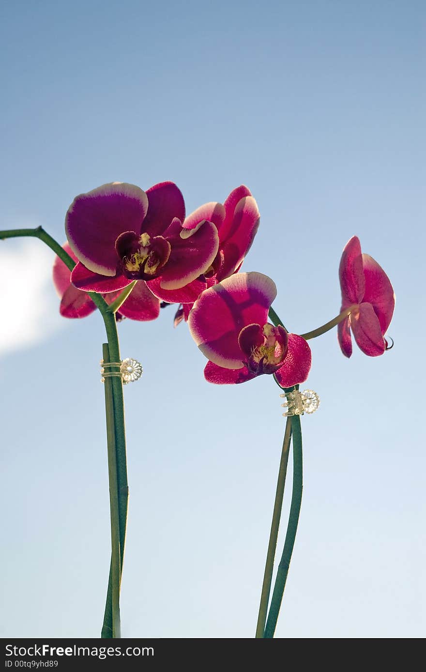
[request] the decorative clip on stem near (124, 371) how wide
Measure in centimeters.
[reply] Around 1.3 centimeters, I'd say.
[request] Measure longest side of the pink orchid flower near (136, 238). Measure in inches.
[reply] 3.2 inches or so.
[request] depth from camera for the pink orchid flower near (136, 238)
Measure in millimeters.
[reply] It's roughly 533 millimeters from the lens.
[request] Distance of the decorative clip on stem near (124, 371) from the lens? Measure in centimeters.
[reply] I'd estimate 54.0 centimeters.
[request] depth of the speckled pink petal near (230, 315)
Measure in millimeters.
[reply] Estimated at 530 millimeters.
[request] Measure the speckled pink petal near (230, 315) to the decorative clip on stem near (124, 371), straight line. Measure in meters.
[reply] I get 0.064 meters.
